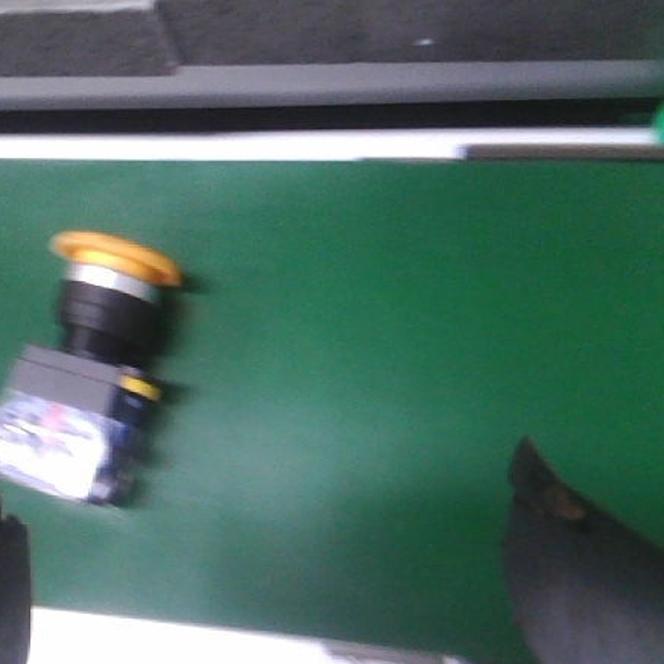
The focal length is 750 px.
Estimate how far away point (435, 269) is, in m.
0.234
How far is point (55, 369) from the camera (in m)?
0.220
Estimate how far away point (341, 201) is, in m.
0.245
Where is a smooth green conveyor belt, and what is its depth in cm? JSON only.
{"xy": [389, 319], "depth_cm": 23.2}
